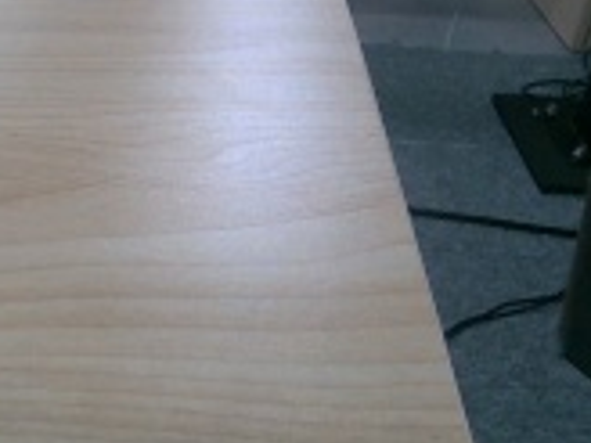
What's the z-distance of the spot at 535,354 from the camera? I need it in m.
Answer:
Depth: 1.111 metres.
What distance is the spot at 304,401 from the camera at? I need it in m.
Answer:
The camera is 0.172 metres from the spot at 304,401.
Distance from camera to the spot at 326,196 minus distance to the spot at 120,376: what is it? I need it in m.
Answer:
Roughly 0.059 metres farther from the camera.
